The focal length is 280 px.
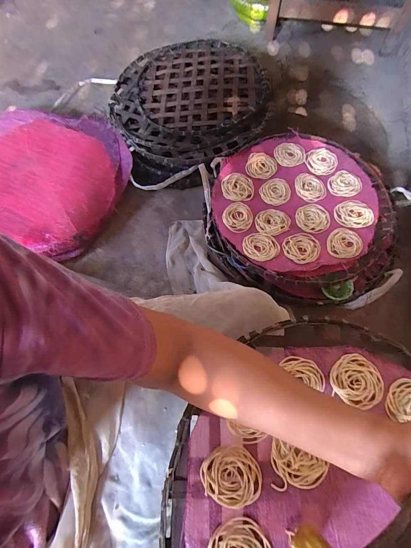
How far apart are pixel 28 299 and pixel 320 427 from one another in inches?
10.84

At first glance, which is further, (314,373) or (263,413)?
(314,373)

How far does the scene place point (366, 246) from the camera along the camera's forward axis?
22.77 inches

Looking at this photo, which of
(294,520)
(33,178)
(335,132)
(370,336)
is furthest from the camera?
(335,132)

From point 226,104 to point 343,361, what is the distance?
0.69m

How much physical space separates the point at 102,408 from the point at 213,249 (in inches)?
14.43

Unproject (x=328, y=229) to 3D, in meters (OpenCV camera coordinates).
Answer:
(0.261, -0.094, 0.592)

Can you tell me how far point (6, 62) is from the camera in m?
0.88

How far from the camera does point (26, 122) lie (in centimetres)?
70.9

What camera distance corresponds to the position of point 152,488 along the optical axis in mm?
368

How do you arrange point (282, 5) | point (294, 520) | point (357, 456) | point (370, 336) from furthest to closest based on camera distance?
1. point (282, 5)
2. point (370, 336)
3. point (294, 520)
4. point (357, 456)

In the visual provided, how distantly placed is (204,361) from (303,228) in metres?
0.42

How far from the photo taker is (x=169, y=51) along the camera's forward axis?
0.82 m

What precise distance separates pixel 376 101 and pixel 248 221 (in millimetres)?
787

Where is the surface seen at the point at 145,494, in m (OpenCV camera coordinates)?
(-0.078, 0.288, 0.365)

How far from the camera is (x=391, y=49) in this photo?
97.6 centimetres

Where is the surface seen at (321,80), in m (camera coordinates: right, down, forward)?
(0.413, -0.690, 0.995)

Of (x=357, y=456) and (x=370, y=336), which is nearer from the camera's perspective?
(x=357, y=456)

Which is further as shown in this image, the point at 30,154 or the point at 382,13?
the point at 382,13

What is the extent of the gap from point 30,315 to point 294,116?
978 mm

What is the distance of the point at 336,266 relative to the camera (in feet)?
1.84

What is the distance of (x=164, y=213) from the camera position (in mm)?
742

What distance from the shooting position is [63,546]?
335mm
